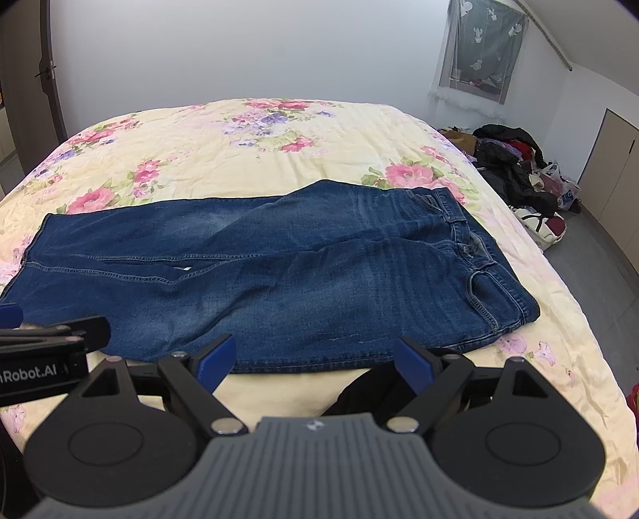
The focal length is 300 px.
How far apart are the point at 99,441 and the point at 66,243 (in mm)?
681

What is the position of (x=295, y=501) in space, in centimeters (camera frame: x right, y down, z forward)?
(-0.4, 3.7, 3.7)

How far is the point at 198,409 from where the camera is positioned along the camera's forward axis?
6.3 centimetres

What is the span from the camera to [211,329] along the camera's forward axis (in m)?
0.381

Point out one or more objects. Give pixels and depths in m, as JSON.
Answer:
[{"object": "dark cloth", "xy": [359, 393], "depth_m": 0.326}]

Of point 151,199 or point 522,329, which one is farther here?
point 151,199

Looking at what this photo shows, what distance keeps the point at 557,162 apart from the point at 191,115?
350.2 centimetres

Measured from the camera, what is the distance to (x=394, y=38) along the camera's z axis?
72.21 inches

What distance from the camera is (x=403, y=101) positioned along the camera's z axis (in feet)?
7.394

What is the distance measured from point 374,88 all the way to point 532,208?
159.1cm

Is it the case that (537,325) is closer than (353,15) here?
Yes

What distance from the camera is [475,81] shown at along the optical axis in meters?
2.110

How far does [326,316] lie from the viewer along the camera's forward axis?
399 mm

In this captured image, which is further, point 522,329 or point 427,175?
point 427,175

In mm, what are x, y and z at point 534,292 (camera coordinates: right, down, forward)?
(426, 48, 472)

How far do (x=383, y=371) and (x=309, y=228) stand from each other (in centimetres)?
31.0

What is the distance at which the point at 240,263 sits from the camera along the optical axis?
17.58 inches

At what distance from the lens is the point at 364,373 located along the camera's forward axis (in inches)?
13.07
